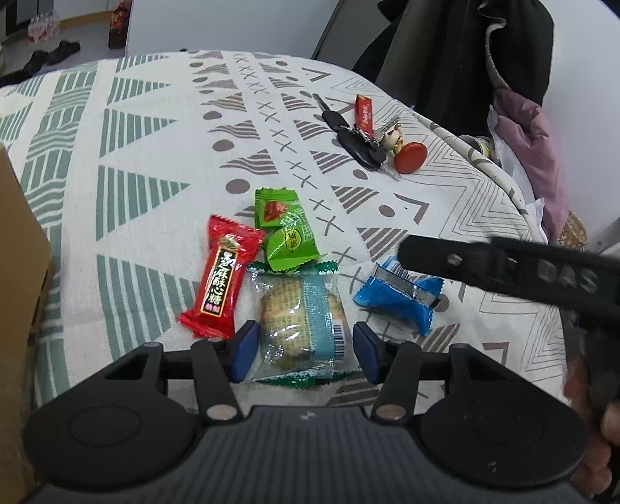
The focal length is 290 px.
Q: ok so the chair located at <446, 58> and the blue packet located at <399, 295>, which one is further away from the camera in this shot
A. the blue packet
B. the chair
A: B
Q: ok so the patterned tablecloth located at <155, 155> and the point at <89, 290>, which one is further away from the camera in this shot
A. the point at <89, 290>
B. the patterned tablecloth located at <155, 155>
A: B
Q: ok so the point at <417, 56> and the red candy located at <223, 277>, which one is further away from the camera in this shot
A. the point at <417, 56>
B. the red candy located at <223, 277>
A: A
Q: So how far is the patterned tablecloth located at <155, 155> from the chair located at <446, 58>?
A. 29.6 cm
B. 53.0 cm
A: B
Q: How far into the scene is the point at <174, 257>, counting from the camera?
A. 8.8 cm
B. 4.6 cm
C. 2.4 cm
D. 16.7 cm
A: D
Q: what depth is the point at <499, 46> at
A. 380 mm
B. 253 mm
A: A
